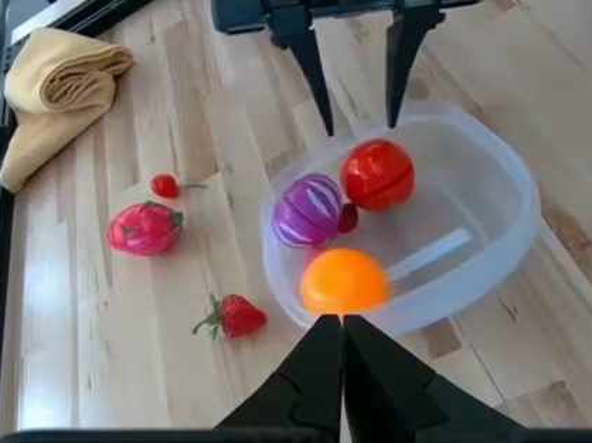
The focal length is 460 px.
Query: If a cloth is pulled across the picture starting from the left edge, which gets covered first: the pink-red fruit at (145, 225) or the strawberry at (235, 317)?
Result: the pink-red fruit
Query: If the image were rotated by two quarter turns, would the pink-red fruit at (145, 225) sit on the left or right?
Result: right
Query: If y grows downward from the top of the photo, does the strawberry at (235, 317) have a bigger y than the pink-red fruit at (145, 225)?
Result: yes
